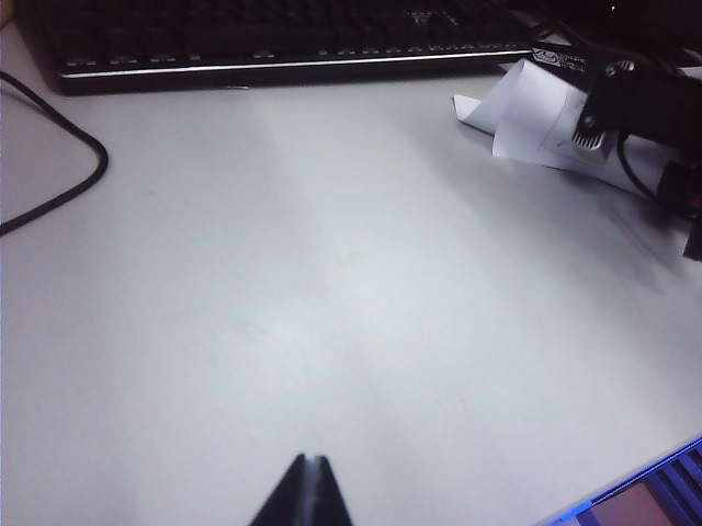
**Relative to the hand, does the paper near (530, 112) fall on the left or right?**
right

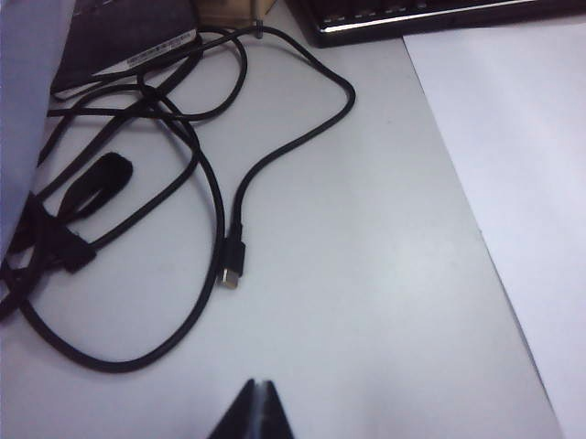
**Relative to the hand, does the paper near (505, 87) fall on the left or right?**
right

